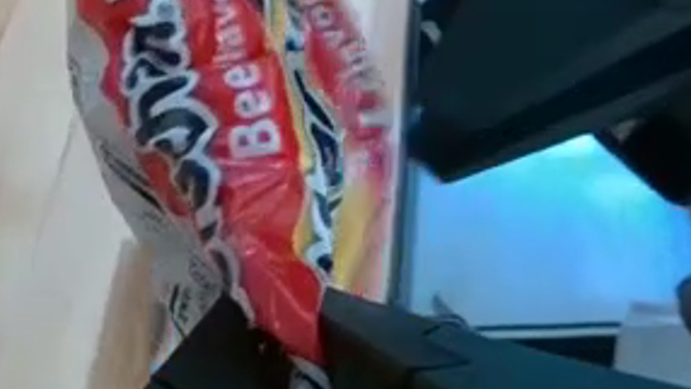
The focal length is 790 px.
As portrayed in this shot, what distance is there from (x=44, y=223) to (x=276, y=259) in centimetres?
23.8

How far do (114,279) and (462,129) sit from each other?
23.4 centimetres

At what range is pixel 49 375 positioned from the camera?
0.29m

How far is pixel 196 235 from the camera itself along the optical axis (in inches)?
3.71

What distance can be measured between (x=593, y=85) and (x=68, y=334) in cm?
23.1

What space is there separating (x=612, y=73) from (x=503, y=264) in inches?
114.01

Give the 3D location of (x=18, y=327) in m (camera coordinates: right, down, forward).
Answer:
(-0.125, 0.051, 0.282)

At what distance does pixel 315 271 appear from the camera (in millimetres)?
95

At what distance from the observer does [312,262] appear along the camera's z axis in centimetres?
9.6

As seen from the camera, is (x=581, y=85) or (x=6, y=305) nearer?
(x=581, y=85)

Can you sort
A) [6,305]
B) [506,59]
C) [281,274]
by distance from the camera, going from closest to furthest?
[281,274]
[506,59]
[6,305]

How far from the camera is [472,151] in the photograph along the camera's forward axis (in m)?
0.15

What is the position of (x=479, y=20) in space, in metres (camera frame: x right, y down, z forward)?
(0.022, -0.029, 0.137)

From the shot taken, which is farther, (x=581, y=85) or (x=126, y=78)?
(x=581, y=85)

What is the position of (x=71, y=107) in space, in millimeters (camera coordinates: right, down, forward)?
(-119, -38, 325)

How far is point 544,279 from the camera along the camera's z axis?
10.470 ft

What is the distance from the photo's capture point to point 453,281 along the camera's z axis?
2719 mm

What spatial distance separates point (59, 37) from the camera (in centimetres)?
32.6

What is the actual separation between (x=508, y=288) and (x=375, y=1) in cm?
244.6

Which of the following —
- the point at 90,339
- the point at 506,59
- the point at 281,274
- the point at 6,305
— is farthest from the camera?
the point at 90,339

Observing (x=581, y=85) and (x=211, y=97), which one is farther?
(x=581, y=85)

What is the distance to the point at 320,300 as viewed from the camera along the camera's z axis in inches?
3.64

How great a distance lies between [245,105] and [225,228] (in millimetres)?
16
